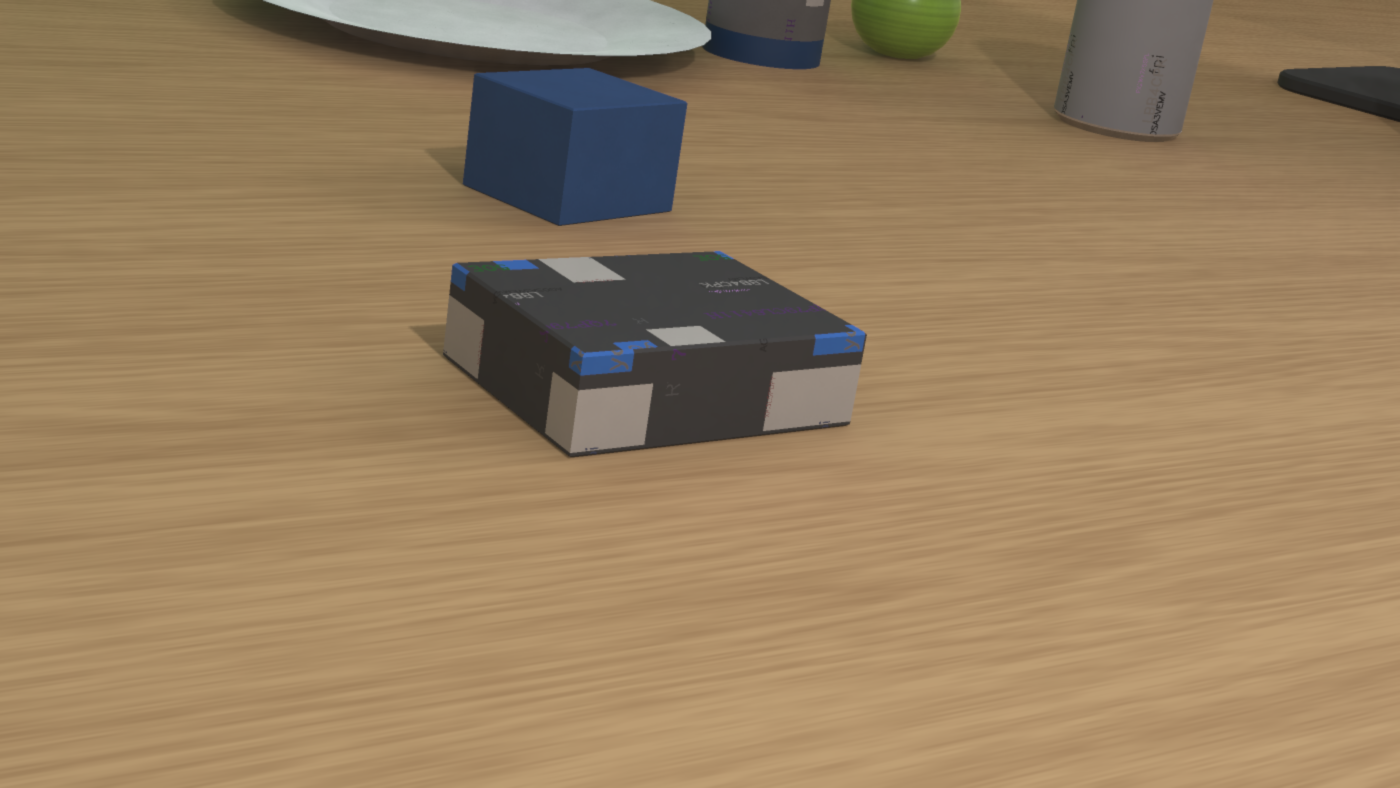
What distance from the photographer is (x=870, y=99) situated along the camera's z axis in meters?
0.92

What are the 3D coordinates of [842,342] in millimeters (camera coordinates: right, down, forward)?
(37, -13, 472)

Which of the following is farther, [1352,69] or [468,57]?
[1352,69]

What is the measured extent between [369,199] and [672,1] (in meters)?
0.55

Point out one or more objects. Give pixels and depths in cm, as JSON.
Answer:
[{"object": "block", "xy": [573, 144], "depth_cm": 61.4}]

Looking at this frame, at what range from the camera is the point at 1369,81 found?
1.18 meters

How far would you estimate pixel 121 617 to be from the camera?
0.34 meters

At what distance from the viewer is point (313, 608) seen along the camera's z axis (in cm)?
35.1

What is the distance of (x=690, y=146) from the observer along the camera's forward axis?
30.13 inches

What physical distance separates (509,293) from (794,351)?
73mm

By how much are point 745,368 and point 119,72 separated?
0.39 metres

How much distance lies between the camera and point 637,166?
0.64m

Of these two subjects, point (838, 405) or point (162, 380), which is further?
point (838, 405)

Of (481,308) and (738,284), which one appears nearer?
(481,308)

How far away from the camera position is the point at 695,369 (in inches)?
17.65

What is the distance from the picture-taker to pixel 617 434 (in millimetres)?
442

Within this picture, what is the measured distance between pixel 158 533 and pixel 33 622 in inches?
1.69

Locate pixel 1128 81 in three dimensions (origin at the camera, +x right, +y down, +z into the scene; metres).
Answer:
(0.213, -0.155, 0.909)
